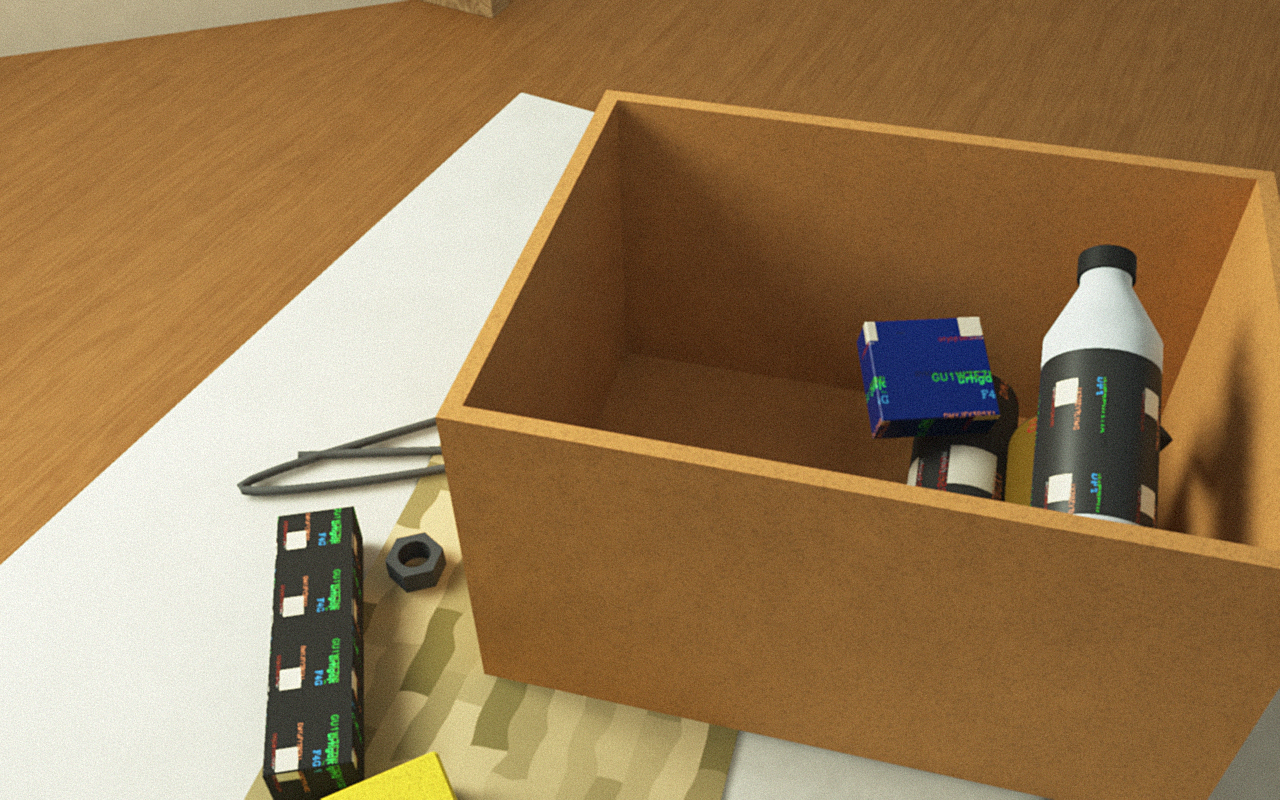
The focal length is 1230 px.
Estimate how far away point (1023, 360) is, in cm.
83.9
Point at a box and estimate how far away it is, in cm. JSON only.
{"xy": [316, 657], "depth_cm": 70.5}
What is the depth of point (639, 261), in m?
0.864
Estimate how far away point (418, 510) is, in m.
0.827
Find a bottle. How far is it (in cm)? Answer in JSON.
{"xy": [1100, 399], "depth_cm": 60.1}
